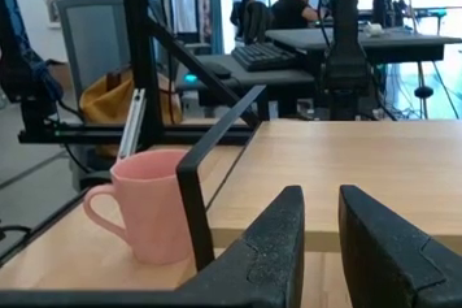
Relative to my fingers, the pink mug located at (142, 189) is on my left.
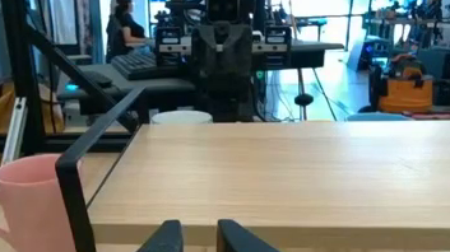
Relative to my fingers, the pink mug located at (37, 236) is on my left.
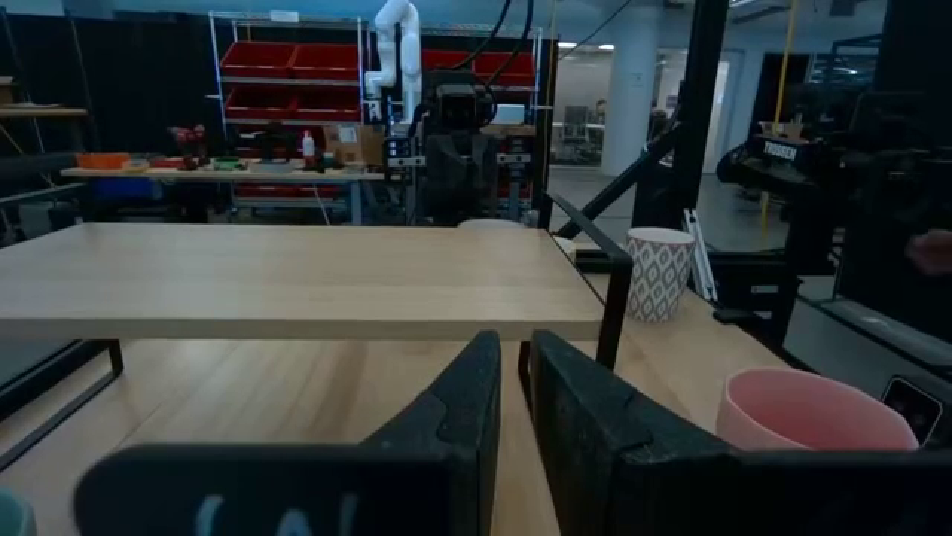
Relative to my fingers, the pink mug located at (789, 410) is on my right.
